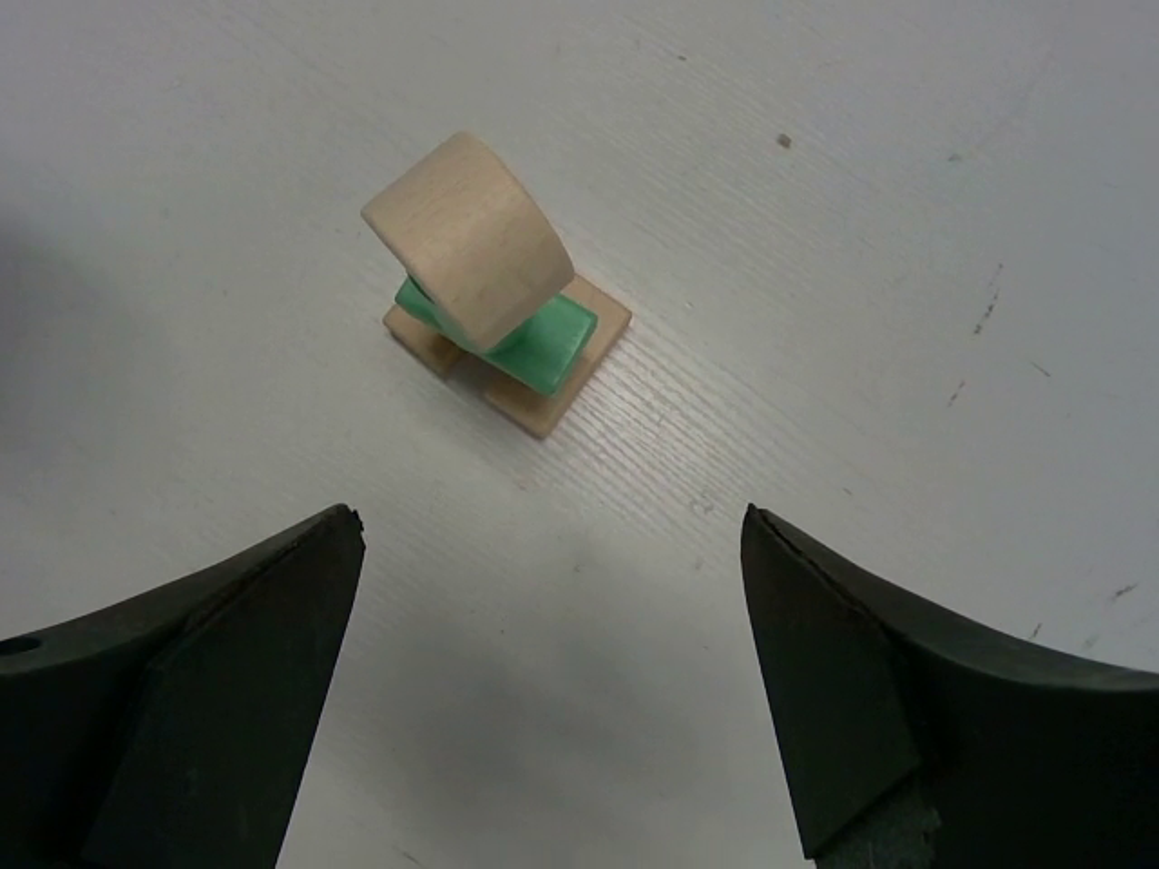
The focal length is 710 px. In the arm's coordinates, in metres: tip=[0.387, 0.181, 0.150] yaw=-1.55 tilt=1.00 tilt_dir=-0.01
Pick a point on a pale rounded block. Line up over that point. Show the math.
Pale rounded block: pixel (464, 227)
Where the gripper would land: (549, 523)
Gap right in the picture ≈ -0.018 m
Gap up in the picture ≈ 0.060 m
Picture right, in the arm's axes = (cos(yaw), sin(yaw)) = (cos(-1.55), sin(-1.55)) = (0.021, -1.000)
Picture up, in the arm's axes = (-sin(yaw), cos(yaw)) = (1.000, 0.021)
Move = gap right × picture right + gap up × picture up = -0.018 × (0.021, -1.000) + 0.060 × (1.000, 0.021) = (0.060, 0.019) m
Target = tip + move = (0.387, 0.181) + (0.060, 0.019) = (0.447, 0.200) m
Distance to move = √(0.060² + 0.019²) = 0.063 m
Lined up to begin with (within 0.02 m)? 0.063 ≥ 0.02, so no
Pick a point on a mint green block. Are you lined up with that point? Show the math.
Mint green block: pixel (540, 352)
Where the gripper would land: (549, 523)
Gap right in the picture ≈ -0.003 m
Gap up in the picture ≈ 0.054 m
Picture right, in the arm's axes = (cos(yaw), sin(yaw)) = (cos(-1.55), sin(-1.55)) = (0.021, -1.000)
Picture up, in the arm's axes = (-sin(yaw), cos(yaw)) = (1.000, 0.021)
Move = gap right × picture right + gap up × picture up = -0.003 × (0.021, -1.000) + 0.054 × (1.000, 0.021) = (0.054, 0.004) m
Target = tip + move = (0.387, 0.181) + (0.054, 0.004) = (0.441, 0.185) m
Distance to move = √(0.054² + 0.004²) = 0.054 m
Lined up (within 0.02 m)? 0.054 ≥ 0.02, so no
